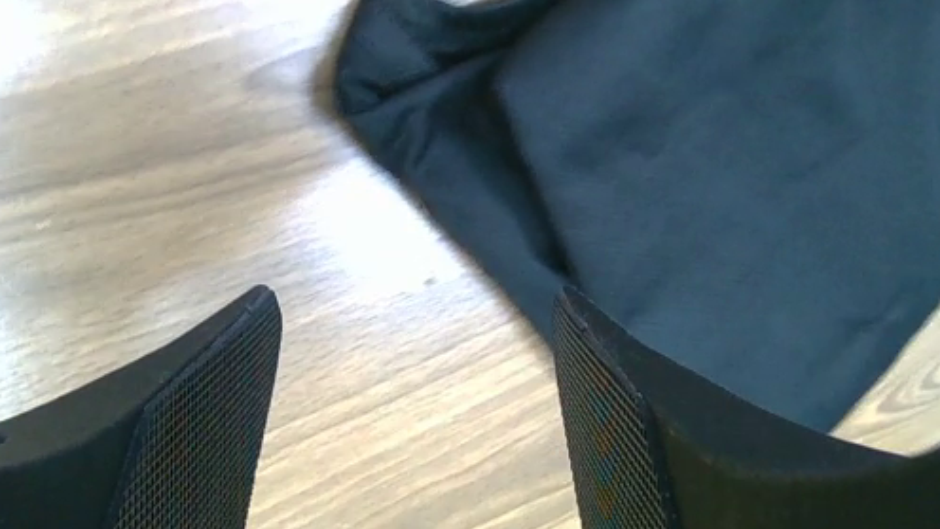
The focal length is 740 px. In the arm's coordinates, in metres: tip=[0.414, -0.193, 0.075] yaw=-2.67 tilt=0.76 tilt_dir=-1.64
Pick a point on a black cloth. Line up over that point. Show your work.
Black cloth: at (747, 120)
Going straight down, the gripper lands at: (327, 236)
Offset right in the image ≈ 0.128 m
Offset up in the image ≈ 0.027 m
Image right, in the arm's axes = (cos(yaw), sin(yaw)) = (cos(-2.67), sin(-2.67)) = (-0.891, -0.454)
Image up, in the arm's axes = (-sin(yaw), cos(yaw)) = (0.454, -0.891)
Move = offset right * image right + offset up * image up = 0.128 * (-0.891, -0.454) + 0.027 * (0.454, -0.891) = (-0.102, -0.082) m
Goal = tip + move = (0.414, -0.193) + (-0.102, -0.082) = (0.312, -0.275) m
Length of the move = sqrt((-0.102)^2 + (-0.082)^2) = 0.131 m
Lined up already (within 0.02 m)? 0.131 >= 0.02, so no
